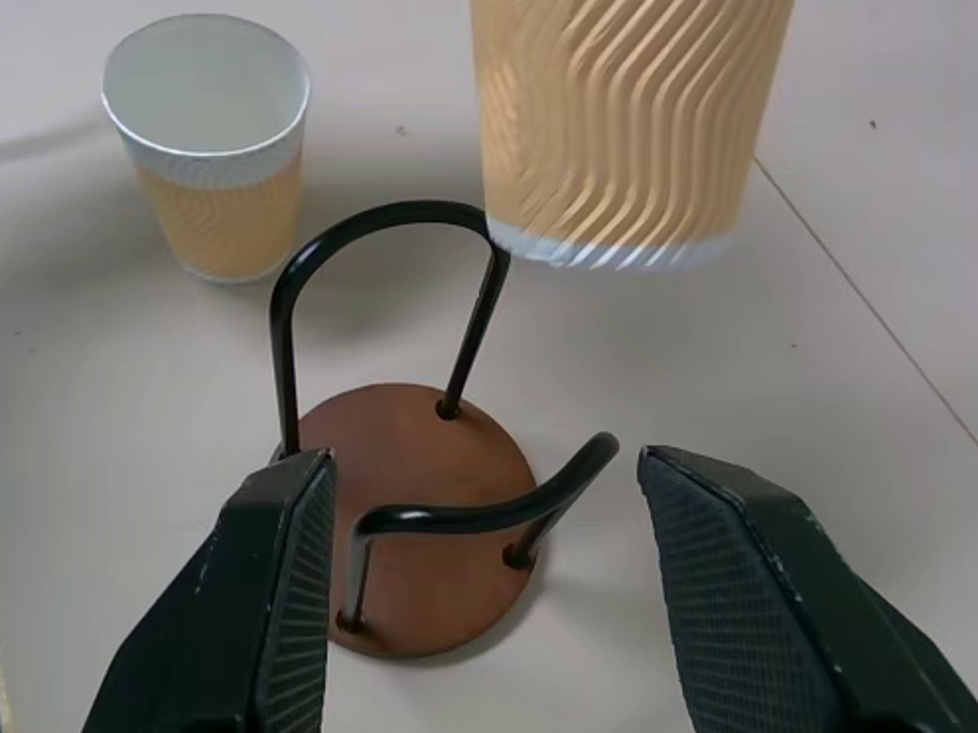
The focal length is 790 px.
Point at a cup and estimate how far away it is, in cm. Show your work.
Position in the image: (208, 91)
Endpoints: (141, 180), (308, 103)
Size in the image = √((308 - 141)² + (180 - 103)²) = 184 px
True size ≈ 6.6 cm
Distance from the camera = focal length · true size / size in the image = 790 · 6.6 / 184 = 28.3 cm
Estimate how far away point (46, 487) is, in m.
0.291
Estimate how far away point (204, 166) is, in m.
0.265
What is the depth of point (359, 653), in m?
0.270
